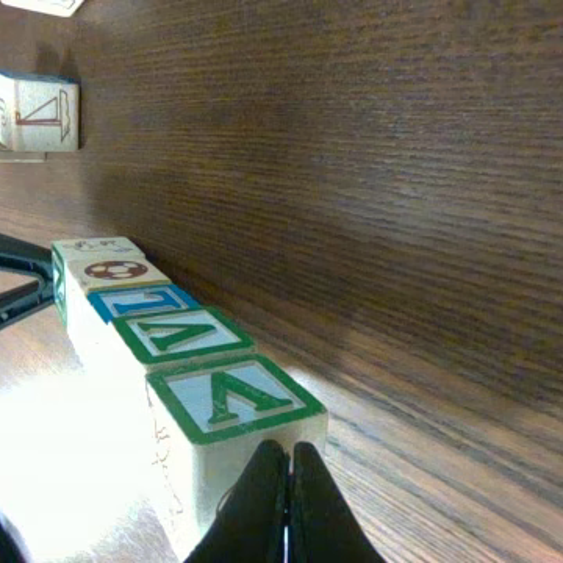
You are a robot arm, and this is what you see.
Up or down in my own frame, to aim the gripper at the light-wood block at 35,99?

Up

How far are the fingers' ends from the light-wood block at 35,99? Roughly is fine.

8 in

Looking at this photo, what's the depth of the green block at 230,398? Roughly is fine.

4 in

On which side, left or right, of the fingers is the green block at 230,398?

Left

